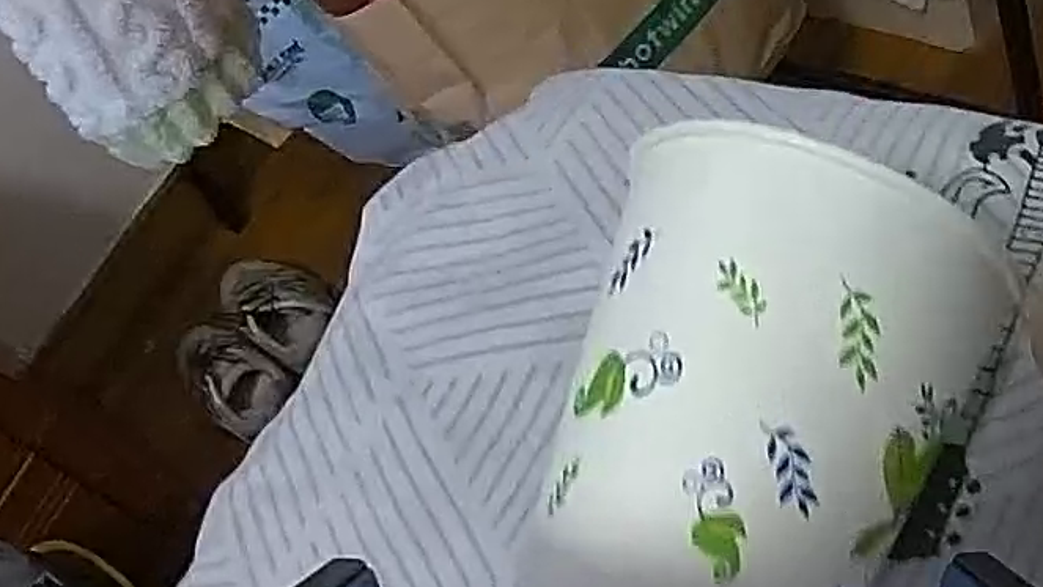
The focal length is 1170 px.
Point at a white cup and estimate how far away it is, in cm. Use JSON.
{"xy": [799, 313], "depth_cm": 17.1}
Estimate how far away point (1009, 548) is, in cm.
19.8
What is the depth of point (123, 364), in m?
1.329
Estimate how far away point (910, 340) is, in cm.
17.5
